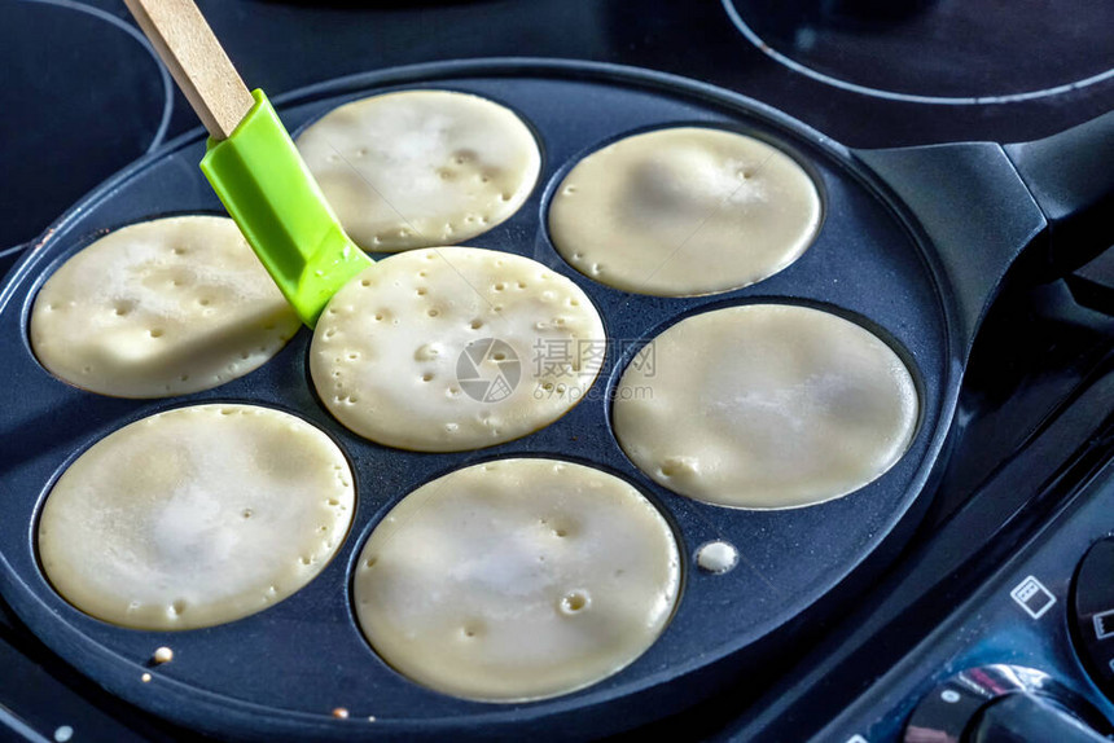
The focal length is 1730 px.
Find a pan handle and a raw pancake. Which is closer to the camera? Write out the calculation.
Pan handle: at (961, 218), depth ≈ 47.5 cm
Raw pancake: at (517, 579), depth ≈ 41.7 cm
Depths: 41.7 < 47.5
Closer: raw pancake
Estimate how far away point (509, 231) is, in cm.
50.0
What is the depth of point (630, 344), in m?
0.468
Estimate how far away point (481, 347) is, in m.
0.471
